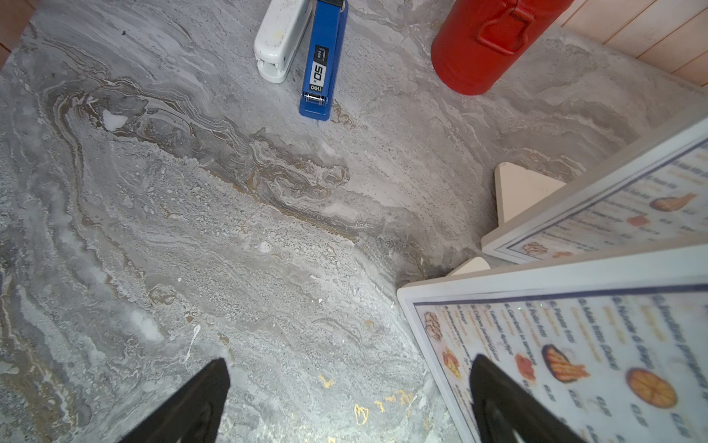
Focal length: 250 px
What distance is the menu at (593, 344) from the camera at in meters? Roughly is fine. Leave out the unit.
0.12
How far ahead of your fingertips is the white stapler at (281, 42), counting only the way the gripper faces in meters? Roughly is fine. Leave out the unit.
0.22
Compute the lateral displacement of the white stapler at (281, 42) from the center of the fingertips. In meters, please. Roughly is fine.
left 0.06
If I wanted my jaws lined up with the menu at (593, 344), how far would I slide sideways in meters? Roughly is fine.
right 0.12
What vertical correction in the tool frame aligns the tool tip with the white stapler at (281, 42) in meters? Roughly is fine.
up 0.13
